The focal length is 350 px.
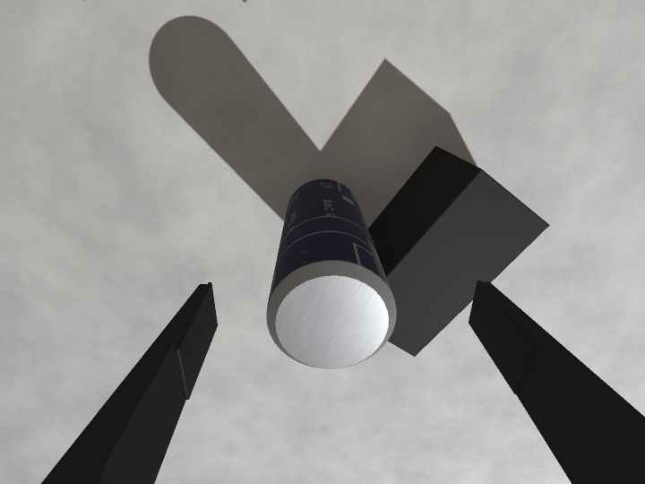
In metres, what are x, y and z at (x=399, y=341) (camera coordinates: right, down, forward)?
(0.048, 0.062, 0.222)

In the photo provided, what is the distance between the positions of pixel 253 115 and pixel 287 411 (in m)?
0.273

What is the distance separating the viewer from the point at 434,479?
15.54 inches

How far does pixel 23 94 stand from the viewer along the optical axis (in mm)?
226

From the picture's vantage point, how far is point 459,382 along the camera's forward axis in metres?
0.336

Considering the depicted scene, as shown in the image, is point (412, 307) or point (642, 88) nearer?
point (412, 307)

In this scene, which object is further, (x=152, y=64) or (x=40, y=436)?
(x=40, y=436)

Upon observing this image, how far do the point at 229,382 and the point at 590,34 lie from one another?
0.377 m

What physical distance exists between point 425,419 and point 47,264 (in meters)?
0.364

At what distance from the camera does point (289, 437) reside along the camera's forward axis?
0.361m

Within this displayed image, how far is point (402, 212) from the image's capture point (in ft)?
0.757

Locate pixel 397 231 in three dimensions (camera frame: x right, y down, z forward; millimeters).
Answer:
(47, -6, 222)

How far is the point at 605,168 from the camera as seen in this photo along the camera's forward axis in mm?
255

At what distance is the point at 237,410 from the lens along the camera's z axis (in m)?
0.344

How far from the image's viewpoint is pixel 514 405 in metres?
0.351

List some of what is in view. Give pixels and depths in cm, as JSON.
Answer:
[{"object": "can", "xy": [328, 281], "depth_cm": 13.3}, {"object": "block", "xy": [446, 243], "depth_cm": 19.5}]

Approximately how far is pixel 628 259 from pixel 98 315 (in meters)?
0.436

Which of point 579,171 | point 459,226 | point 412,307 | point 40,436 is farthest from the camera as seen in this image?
point 40,436
